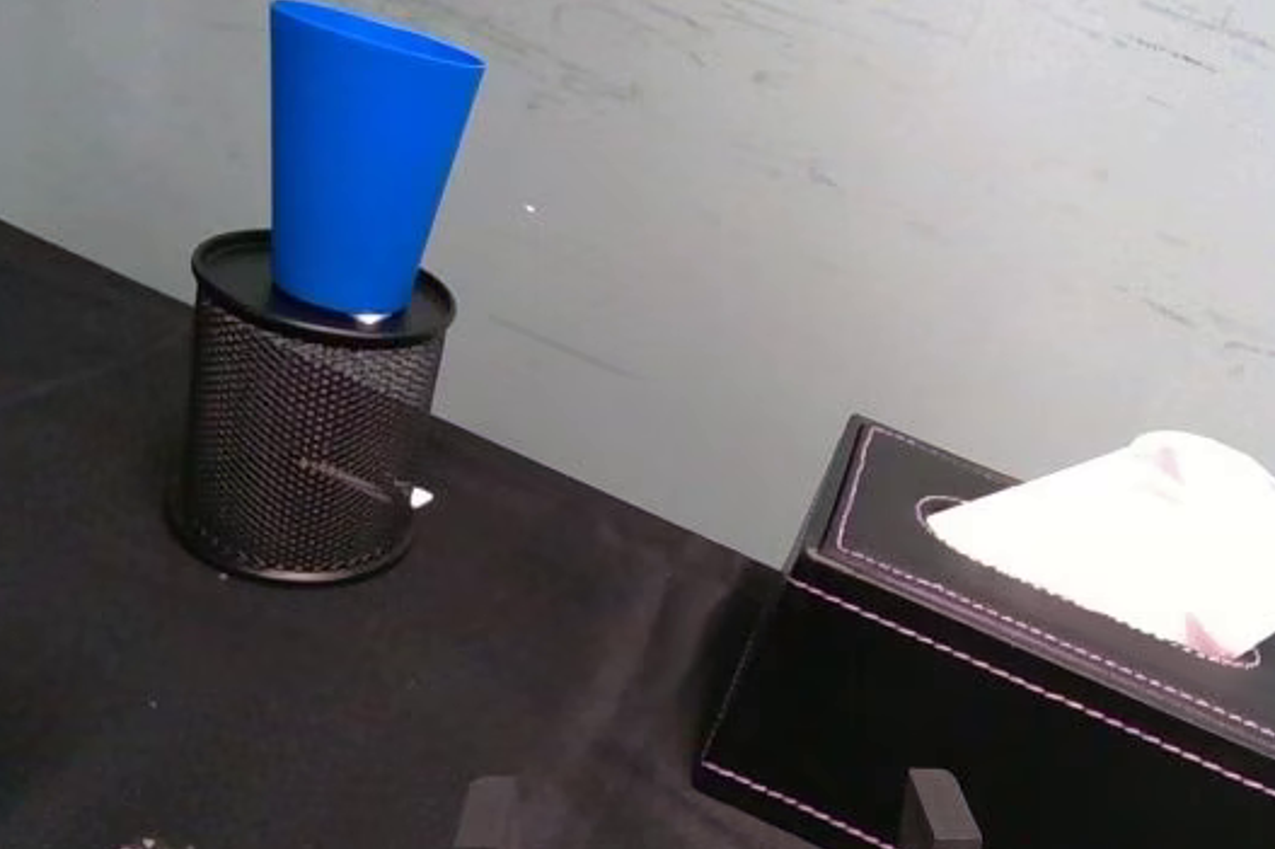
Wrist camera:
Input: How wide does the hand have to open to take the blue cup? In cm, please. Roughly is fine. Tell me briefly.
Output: Approximately 5 cm.
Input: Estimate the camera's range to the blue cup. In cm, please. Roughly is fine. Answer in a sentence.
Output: It's roughly 26 cm from the lens.
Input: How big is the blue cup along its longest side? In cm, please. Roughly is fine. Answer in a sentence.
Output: It's 9 cm long.
